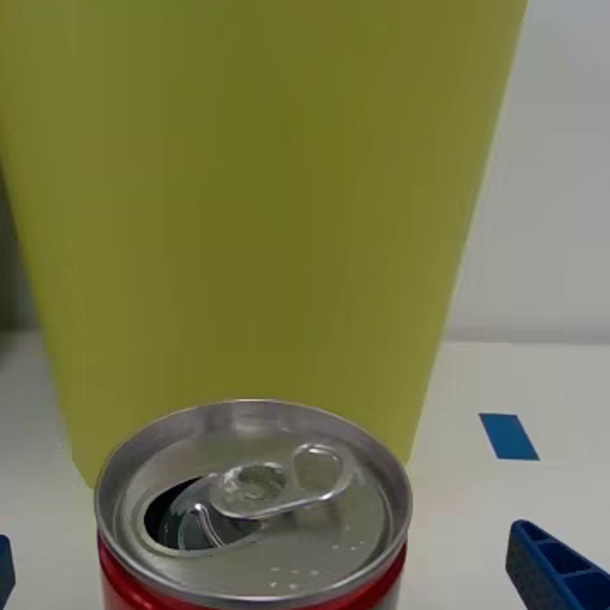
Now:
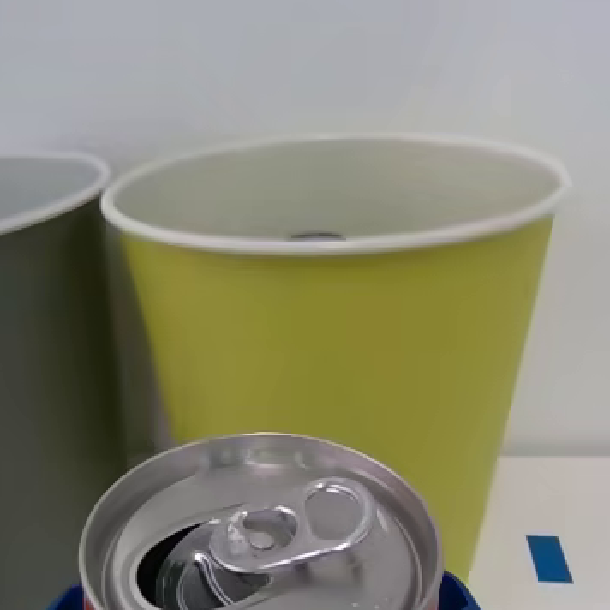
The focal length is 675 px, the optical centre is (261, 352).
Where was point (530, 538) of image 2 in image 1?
[483, 416]
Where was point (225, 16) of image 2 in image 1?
out of view
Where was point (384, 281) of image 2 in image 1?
out of view
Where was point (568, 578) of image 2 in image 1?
[532, 455]
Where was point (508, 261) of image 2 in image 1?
out of view
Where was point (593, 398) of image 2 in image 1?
[552, 269]
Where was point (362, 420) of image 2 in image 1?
[279, 108]
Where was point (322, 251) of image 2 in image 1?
out of view
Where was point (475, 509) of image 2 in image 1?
[428, 330]
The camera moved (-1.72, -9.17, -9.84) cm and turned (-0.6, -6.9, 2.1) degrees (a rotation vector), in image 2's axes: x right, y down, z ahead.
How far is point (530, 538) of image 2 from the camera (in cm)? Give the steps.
Match in image 1: (483, 416)
Lens distortion: small
Corrected for the turn = (483, 416) rotated by (0.6, 6.9, -2.1) degrees = (579, 402)
Parallax in y = 402 - 538 = -136 px
Pixels from centre = 402 - 352 = 50 px
Depth = (focal length * move down - pixels from centre * move ahead) / parallax = (675 * (-9.17) - 50 * (-9.84)) / (-136) = (-6189.75 - (-492)) / (-136) = -5697.75 / (-136) = 41.9 cm
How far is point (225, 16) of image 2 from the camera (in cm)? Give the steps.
Match in image 1: out of view, so can't triangulate
Depth ~ 37.1 cm
